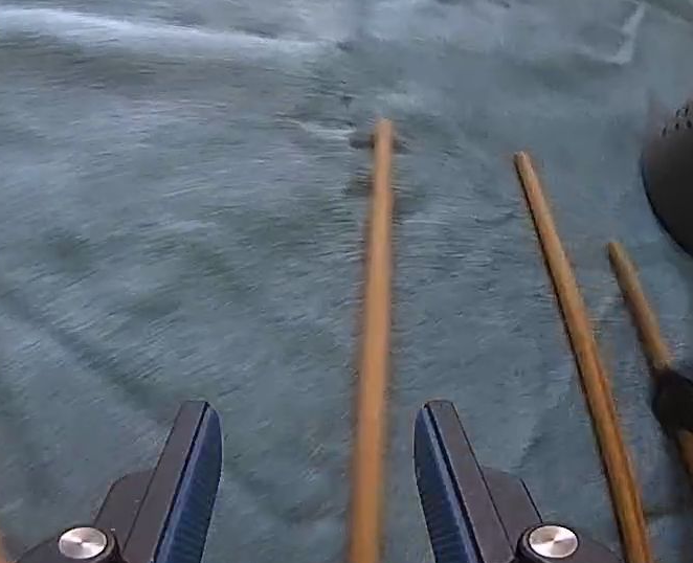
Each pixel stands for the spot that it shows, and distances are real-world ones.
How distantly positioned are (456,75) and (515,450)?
0.15m

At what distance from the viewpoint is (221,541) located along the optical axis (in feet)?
0.48

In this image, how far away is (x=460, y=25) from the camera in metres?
0.27

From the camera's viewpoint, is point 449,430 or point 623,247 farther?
point 623,247

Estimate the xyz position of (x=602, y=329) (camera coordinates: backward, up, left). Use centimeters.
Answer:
(-22.0, -1.8, -9.3)

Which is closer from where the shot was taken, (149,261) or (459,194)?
(149,261)

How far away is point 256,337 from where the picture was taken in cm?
17.2

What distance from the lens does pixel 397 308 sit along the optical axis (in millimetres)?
191

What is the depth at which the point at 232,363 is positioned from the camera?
166 mm

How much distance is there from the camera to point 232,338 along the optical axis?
169 millimetres

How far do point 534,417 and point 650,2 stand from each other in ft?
1.03

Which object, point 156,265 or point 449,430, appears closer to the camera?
point 449,430

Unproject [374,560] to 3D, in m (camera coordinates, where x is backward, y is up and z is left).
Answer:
(-0.155, -0.072, -0.008)

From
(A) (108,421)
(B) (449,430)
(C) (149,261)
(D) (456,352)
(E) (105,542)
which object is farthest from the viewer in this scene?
(D) (456,352)

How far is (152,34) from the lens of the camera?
20.4cm

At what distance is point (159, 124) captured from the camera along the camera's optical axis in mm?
189

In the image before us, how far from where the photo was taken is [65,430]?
14.2cm

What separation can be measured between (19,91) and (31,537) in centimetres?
13.2

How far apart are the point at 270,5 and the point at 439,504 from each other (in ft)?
0.66

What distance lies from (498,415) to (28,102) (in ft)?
0.57

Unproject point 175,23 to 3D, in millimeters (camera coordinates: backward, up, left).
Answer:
(-211, 92, 61)

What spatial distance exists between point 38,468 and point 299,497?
6.5 cm

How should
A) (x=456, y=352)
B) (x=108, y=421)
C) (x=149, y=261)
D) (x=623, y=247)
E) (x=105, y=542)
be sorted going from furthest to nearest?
(x=623, y=247) > (x=456, y=352) > (x=149, y=261) > (x=108, y=421) > (x=105, y=542)
